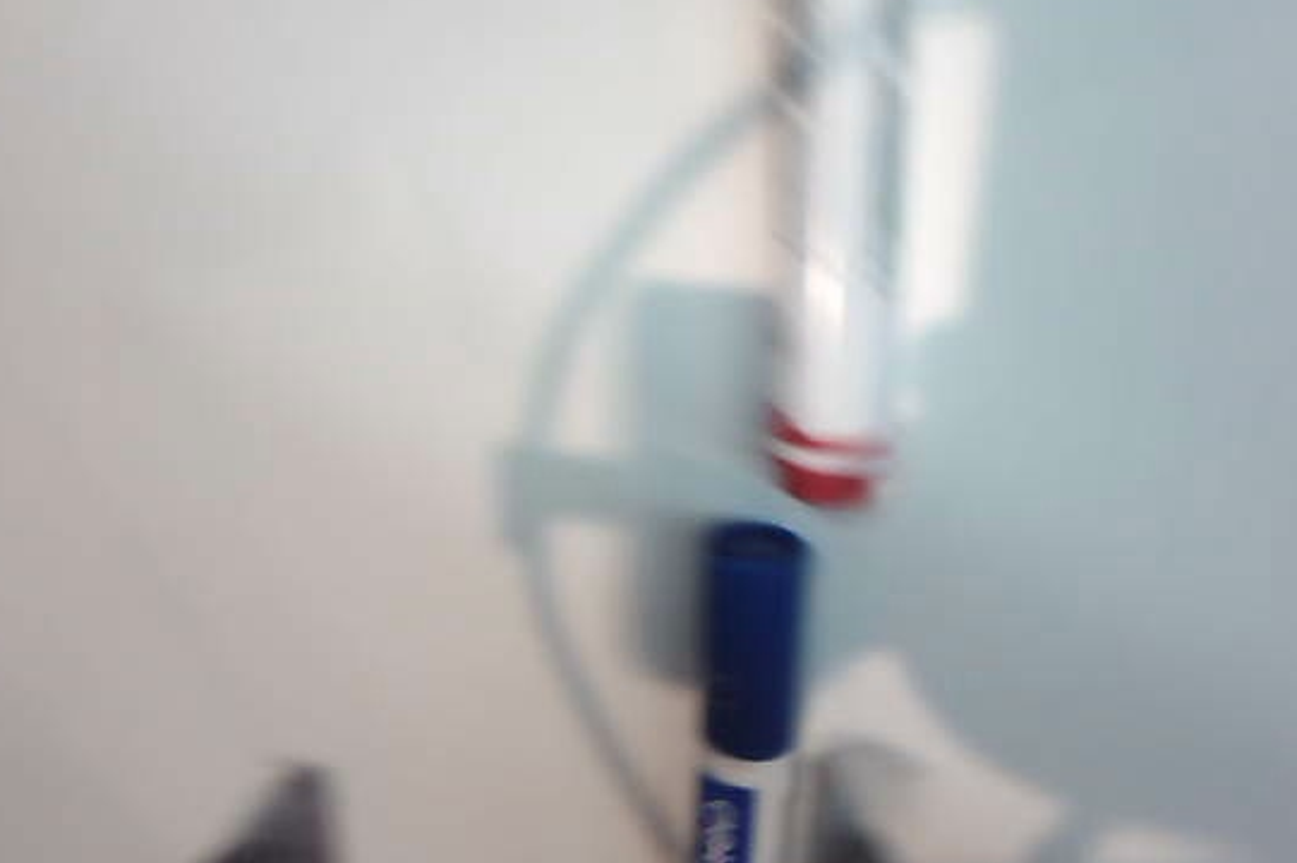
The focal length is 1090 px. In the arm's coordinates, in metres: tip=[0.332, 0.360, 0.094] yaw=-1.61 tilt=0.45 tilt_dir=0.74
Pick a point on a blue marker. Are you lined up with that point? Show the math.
Blue marker: at (756, 562)
Where the gripper would land: (757, 507)
Gap right in the image ≈ 0.002 m
Gap up in the image ≈ -0.005 m
Image right, in the arm's axes = (cos(yaw), sin(yaw)) = (cos(-1.61), sin(-1.61)) = (-0.039, -0.999)
Image up, in the arm's axes = (-sin(yaw), cos(yaw)) = (0.999, -0.039)
Move = gap right · image right + gap up · image up = 0.002 · (-0.039, -0.999) + (-0.005) · (0.999, -0.039) = (-0.005, -0.002) m
New position = tip + move = (0.332, 0.360) + (-0.005, -0.002) = (0.327, 0.358) m
Distance to move = √((-0.005)² + (-0.002)²) = 0.005 m
Lined up (within 0.02 m)? 0.005 < 0.02, so yes
